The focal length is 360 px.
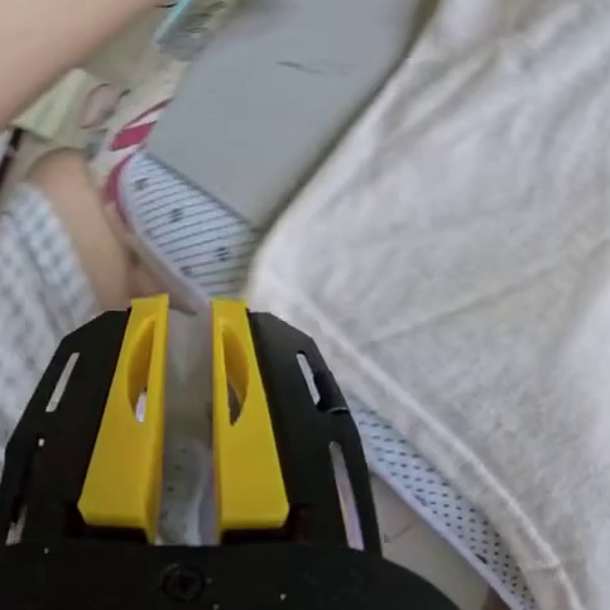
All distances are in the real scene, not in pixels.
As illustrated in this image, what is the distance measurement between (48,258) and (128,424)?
0.316 m

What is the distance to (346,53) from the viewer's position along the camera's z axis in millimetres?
211

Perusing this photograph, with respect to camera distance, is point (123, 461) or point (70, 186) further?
point (70, 186)

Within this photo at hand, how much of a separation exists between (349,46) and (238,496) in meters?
0.261

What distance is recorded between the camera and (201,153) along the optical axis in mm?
263

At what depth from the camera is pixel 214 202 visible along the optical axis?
255 mm

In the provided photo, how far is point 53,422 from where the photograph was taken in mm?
61

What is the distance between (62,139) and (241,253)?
6.273 feet

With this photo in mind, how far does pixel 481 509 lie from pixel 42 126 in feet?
7.283

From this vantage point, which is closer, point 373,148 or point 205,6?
point 373,148

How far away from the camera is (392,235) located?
0.190 meters

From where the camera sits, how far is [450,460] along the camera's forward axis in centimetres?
18.1

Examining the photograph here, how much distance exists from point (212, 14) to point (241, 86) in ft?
0.514

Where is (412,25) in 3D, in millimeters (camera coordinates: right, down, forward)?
(82, -174, 191)

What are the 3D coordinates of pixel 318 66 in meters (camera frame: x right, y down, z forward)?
(0.020, -0.163, 0.221)

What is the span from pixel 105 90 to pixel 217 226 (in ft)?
5.654

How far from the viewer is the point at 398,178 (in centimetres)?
19.3

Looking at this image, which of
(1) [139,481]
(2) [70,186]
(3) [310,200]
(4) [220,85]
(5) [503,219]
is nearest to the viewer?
(1) [139,481]

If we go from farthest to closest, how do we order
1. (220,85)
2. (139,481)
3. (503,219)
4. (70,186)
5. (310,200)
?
(70,186) > (220,85) > (310,200) > (503,219) > (139,481)

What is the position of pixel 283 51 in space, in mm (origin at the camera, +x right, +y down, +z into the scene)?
(-4, -192, 236)

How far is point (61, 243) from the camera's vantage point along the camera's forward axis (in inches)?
11.85

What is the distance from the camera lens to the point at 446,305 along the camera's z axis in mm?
176

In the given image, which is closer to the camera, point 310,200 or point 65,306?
point 310,200
